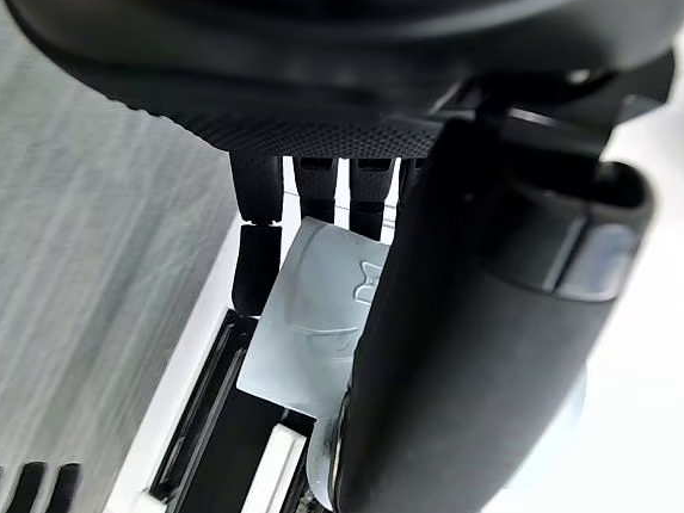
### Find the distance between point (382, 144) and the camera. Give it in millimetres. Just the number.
87

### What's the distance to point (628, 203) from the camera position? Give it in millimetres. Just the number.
42

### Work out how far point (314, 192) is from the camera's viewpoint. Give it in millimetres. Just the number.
141

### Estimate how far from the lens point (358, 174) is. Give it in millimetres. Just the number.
139

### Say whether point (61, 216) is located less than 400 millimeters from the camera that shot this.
nope

